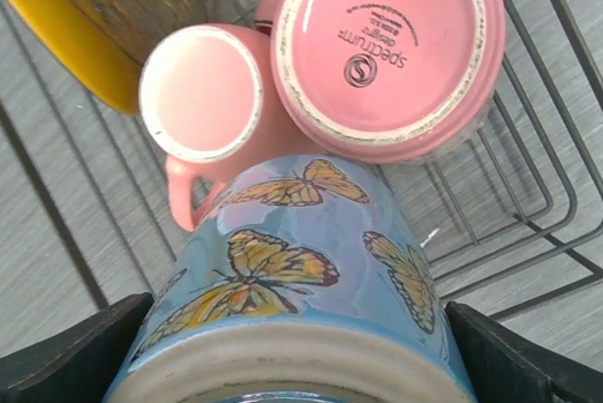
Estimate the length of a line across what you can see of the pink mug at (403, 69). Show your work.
Physical size ≈ 8.1 cm
Edge pixels: (273, 69), (498, 69)
Size in pixels = 498 − 273 = 225 px
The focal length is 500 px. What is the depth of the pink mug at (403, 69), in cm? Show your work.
Depth = focal length × physical size ÷ size in pixels = 500 × 8.1 ÷ 225 = 18.0 cm
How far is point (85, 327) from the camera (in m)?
0.114
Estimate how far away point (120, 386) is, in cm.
8.8
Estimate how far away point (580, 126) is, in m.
0.285
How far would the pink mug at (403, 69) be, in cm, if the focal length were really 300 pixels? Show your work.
Depth = focal length × physical size ÷ size in pixels = 300 × 8.1 ÷ 225 = 10.8 cm
